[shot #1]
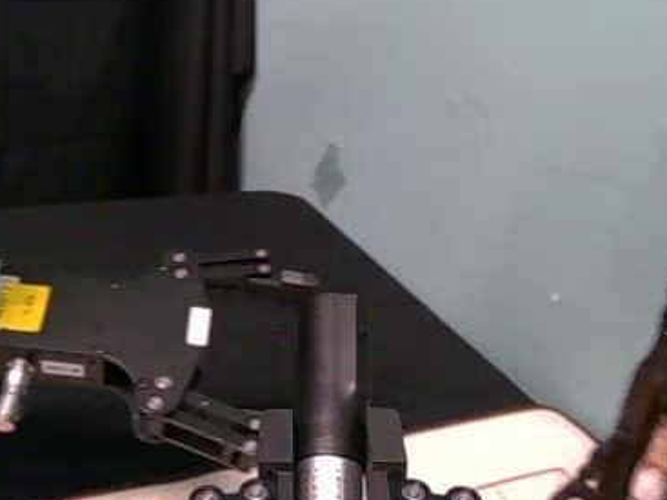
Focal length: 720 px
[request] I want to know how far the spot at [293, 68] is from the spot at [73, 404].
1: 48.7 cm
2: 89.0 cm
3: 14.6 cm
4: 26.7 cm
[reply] 1: 48.7 cm
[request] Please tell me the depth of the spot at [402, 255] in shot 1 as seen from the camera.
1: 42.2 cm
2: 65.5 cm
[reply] 2: 65.5 cm
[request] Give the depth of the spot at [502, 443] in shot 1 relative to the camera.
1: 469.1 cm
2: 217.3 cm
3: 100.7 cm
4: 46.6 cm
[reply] 4: 46.6 cm
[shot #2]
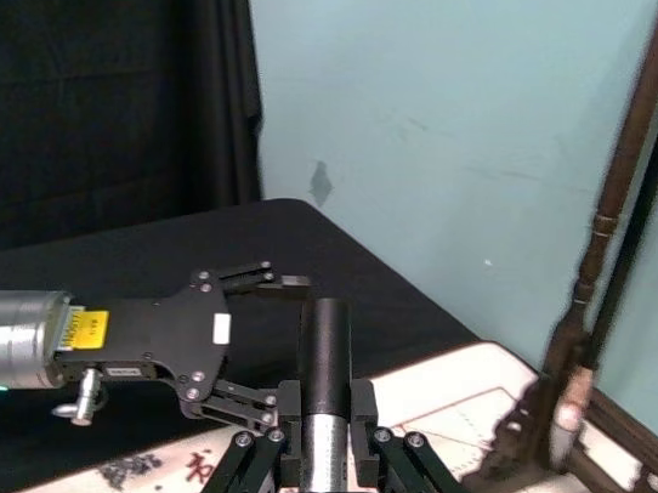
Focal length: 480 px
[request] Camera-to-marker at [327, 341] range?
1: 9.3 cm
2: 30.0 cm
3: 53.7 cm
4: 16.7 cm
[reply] 4: 16.7 cm
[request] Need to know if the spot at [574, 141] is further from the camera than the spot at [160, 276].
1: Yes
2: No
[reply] 2: No
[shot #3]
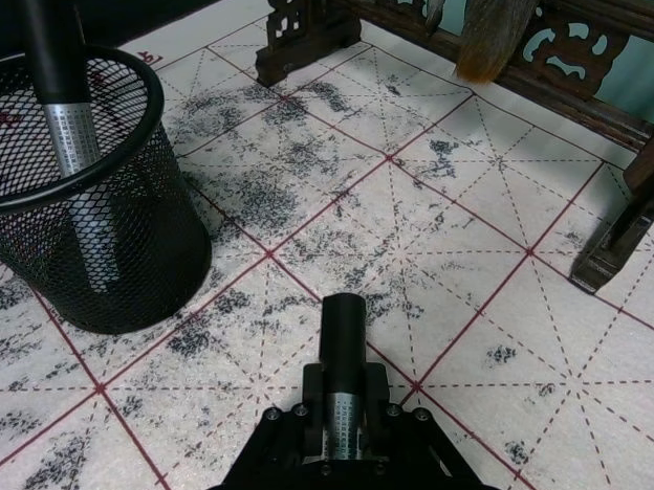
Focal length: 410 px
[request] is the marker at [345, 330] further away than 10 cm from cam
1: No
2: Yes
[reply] 2: Yes
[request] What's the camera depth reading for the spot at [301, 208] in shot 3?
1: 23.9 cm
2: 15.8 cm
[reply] 1: 23.9 cm
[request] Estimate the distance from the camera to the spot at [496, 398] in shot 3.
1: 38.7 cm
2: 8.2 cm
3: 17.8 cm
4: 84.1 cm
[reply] 3: 17.8 cm
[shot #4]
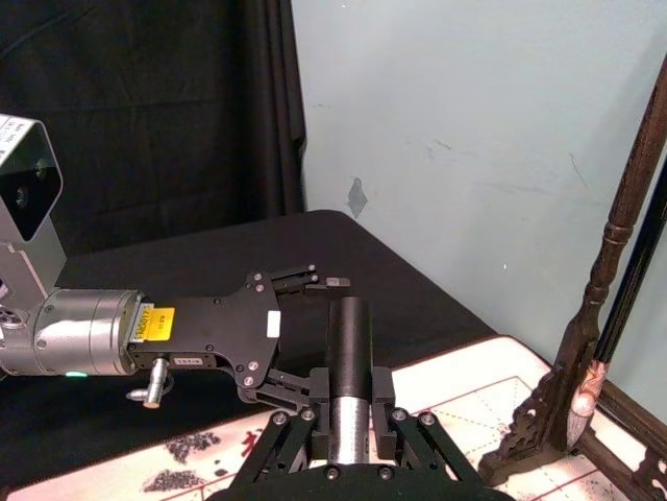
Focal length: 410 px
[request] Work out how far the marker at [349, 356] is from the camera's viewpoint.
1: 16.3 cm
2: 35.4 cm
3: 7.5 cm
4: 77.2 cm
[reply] 1: 16.3 cm
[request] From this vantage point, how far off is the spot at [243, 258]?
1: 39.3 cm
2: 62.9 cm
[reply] 2: 62.9 cm
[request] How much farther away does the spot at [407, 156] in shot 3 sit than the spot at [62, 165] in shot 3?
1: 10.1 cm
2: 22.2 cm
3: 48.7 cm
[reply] 1: 10.1 cm
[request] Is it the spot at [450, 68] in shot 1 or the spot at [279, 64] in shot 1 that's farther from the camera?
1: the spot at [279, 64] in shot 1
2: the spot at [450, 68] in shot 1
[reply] 1: the spot at [279, 64] in shot 1
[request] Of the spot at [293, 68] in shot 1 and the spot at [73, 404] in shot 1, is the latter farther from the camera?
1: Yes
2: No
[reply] 2: No
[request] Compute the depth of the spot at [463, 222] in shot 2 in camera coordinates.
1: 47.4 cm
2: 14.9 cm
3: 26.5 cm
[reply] 1: 47.4 cm
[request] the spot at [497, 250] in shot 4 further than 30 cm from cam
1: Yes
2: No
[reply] 1: Yes
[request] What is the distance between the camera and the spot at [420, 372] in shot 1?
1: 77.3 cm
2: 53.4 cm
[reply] 2: 53.4 cm
